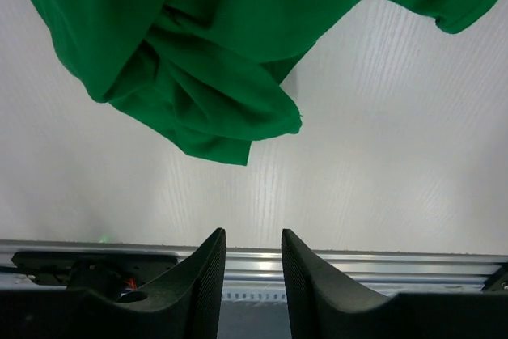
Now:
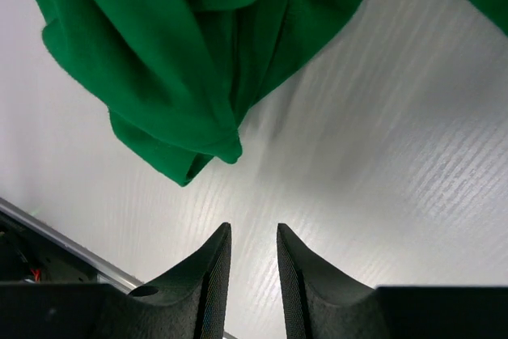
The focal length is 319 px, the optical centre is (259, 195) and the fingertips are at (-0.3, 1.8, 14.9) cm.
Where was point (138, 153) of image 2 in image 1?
[205, 157]
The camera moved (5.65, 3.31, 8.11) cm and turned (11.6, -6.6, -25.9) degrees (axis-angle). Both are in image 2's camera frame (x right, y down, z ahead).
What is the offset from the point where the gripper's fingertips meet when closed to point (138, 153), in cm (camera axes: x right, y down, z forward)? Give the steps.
In image 1: (205, 157)
Lens distortion: small
With the camera's turn undone = (205, 157) rotated by (-11.6, 6.6, 25.9) degrees = (249, 209)
Shift in x = 249 - 138 = 111 px
Pixels from centre = 249 - 259 = -10 px
Depth = (focal length × move right - pixels from centre × move ahead) / shift = (319 × 5.65 - (-10) × 8.11) / 111 = (1802.35 - (-81.1)) / 111 = 1883.45 / 111 = 17.0 cm
Right of the camera = (x - centre x) × depth / focal length = (138 - 259) × 17.0 / 319 = -6.4 cm
Down from the camera = (y - centre y) × depth / focal length = (153 - 195) × 17.0 / 319 = -2.2 cm
Offset = (right, down, depth) - fingertips = (-6.4, -2.2, 17.0) - (-0.3, 1.8, 14.9) = (-6.1, -4.0, 2.1) cm
Is that point where the fingertips would close? no
